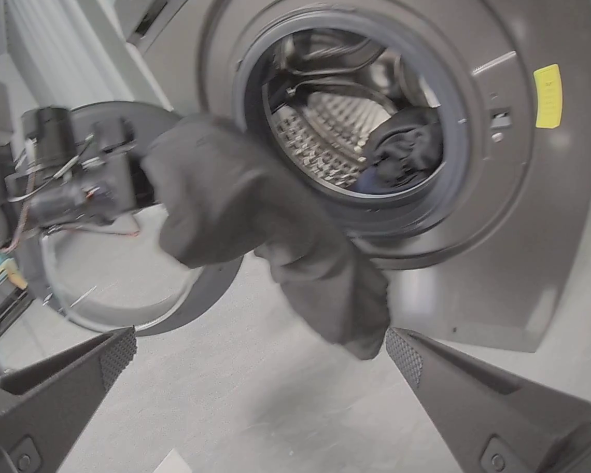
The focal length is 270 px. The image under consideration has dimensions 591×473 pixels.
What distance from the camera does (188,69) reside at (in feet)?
1.139

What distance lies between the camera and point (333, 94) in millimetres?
582

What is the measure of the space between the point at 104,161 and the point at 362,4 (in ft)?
0.906

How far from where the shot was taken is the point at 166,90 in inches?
16.09

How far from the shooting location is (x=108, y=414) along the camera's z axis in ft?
2.263

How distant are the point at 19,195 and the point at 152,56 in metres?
0.338

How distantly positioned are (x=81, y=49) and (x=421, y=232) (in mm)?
1696

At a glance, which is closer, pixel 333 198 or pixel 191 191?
pixel 191 191

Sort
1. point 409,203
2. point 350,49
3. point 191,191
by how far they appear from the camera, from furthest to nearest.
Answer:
point 350,49 → point 409,203 → point 191,191

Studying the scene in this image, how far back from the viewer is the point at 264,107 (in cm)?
40.4

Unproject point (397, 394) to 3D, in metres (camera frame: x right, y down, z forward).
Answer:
(0.207, 0.317, 0.496)

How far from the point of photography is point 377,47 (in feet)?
1.421

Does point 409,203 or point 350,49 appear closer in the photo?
point 409,203

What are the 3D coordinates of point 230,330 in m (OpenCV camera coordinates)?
(-0.197, 0.297, 0.817)

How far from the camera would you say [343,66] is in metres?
0.509

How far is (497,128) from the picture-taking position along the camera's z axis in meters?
0.218

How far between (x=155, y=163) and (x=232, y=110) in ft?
0.820

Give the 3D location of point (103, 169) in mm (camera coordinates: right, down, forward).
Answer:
(-159, -52, 184)

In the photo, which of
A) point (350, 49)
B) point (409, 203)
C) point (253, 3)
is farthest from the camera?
point (350, 49)

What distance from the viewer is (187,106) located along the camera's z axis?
0.415 meters

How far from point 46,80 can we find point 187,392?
94.01 inches

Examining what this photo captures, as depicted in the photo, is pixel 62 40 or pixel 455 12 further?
pixel 62 40

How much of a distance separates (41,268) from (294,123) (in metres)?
0.640
